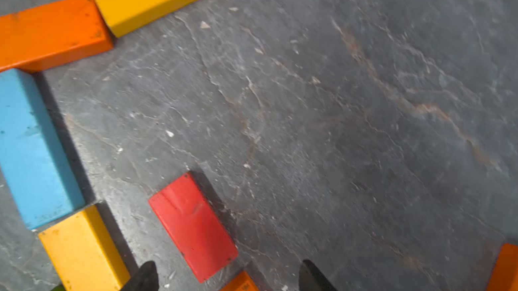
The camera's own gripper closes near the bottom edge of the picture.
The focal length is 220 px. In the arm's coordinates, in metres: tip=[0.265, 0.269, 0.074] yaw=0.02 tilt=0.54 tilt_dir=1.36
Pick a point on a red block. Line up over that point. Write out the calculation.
Red block: at (193, 226)
Spot straight below the gripper: (219, 241)
Error right in the image ≈ -0.018 m
Error up in the image ≈ 0.009 m
Image right, in the arm's axes = (cos(yaw), sin(yaw)) = (cos(0.02), sin(0.02)) = (1.000, 0.020)
Image up, in the arm's axes = (-sin(yaw), cos(yaw)) = (-0.020, 1.000)
Move = error right * image right + error up * image up = -0.018 * (1.000, 0.020) + 0.009 * (-0.020, 1.000) = (-0.018, 0.009) m
Goal = tip + move = (0.265, 0.269) + (-0.018, 0.009) = (0.247, 0.278) m
Distance to move = sqrt((-0.018)^2 + 0.009^2) = 0.02012 m
Lined up before moving (within 0.02 m)? 0.02012 >= 0.02, so no
